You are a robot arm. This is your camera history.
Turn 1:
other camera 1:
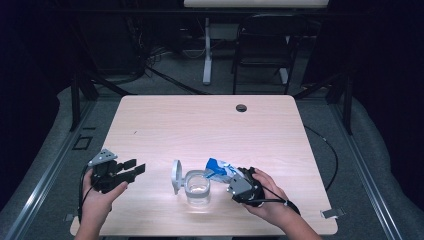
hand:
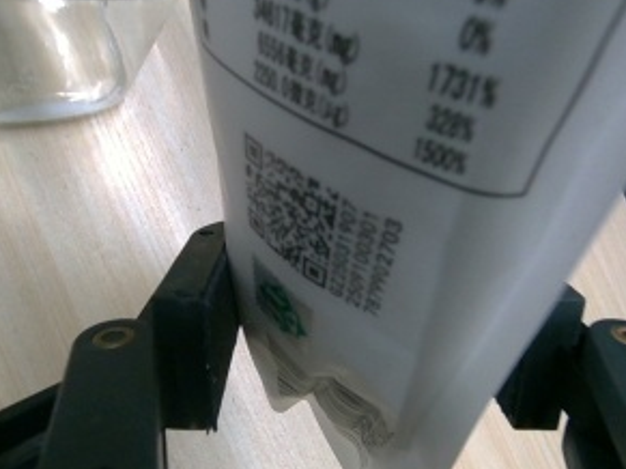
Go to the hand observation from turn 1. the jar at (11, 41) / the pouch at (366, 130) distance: 17 cm.
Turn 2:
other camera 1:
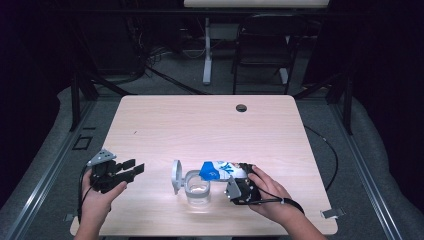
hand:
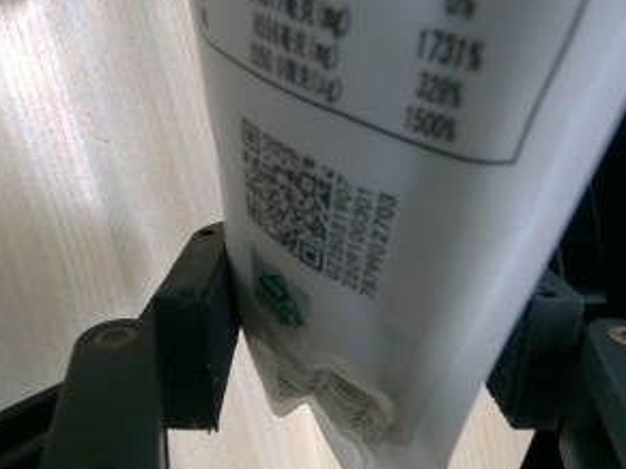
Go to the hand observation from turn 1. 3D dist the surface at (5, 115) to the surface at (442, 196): 16 cm.
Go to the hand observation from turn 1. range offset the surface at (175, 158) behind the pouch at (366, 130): 14 cm.
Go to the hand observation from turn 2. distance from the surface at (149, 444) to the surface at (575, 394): 6 cm.
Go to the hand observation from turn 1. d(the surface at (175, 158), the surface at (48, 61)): 6 cm.
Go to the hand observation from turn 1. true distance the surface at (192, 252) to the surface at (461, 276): 5 cm.
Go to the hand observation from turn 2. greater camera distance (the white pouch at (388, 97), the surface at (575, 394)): The surface at (575, 394).
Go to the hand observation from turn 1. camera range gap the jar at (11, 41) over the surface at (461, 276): 11 cm.
